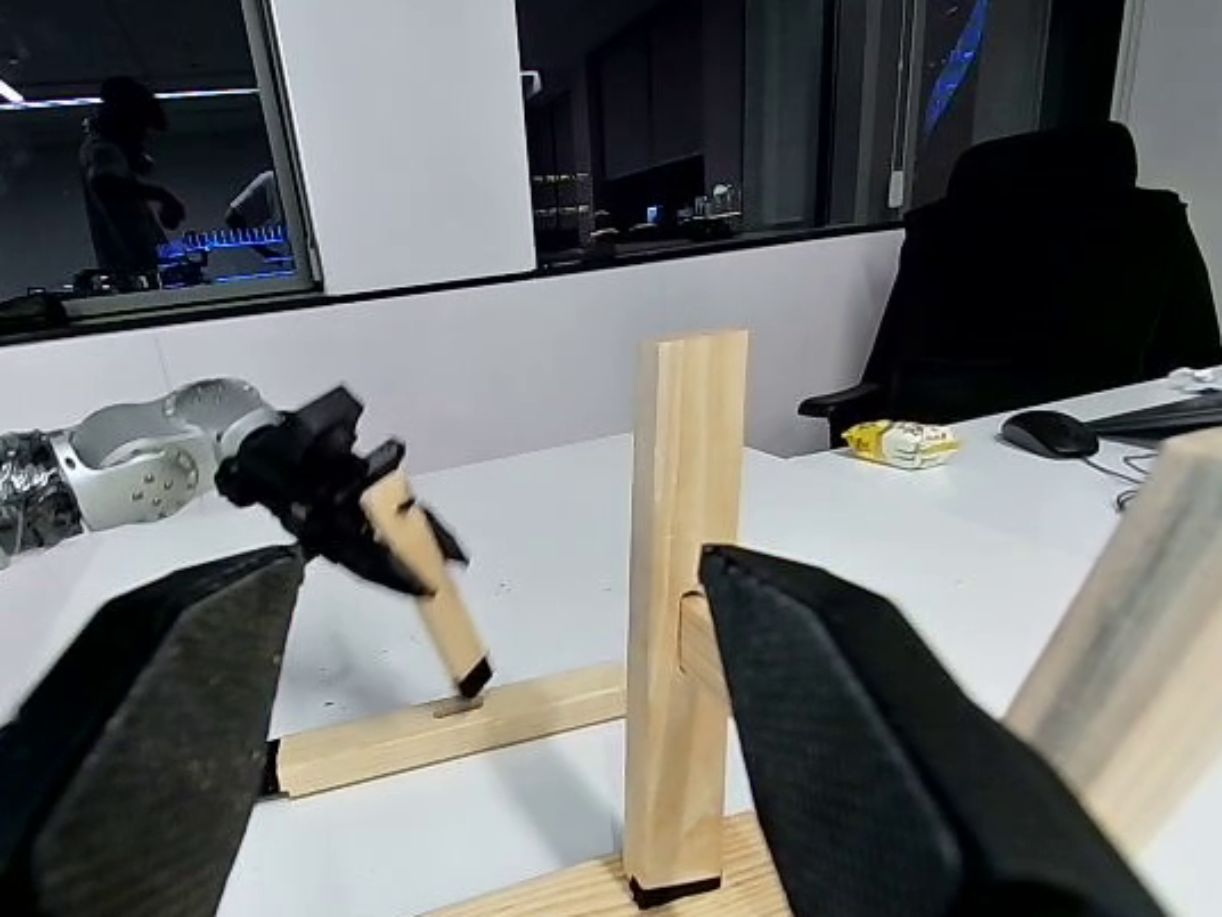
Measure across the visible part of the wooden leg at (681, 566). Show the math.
Real size ~ 21.4 cm
Endpoints: (665, 898), (693, 338)
Apparent size = sqrt((693 - 665)**2 + (898 - 338)**2) = 561 px
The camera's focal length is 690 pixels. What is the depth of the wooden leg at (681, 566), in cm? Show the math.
Depth = focal length * real size / apparent size = 690 * 21.4 / 561 = 26.3 cm
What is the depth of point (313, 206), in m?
1.32
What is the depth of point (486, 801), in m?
0.36
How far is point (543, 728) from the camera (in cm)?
40.0
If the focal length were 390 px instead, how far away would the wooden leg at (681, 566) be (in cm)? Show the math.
Depth = focal length * real size / apparent size = 390 * 21.4 / 561 = 14.9 cm
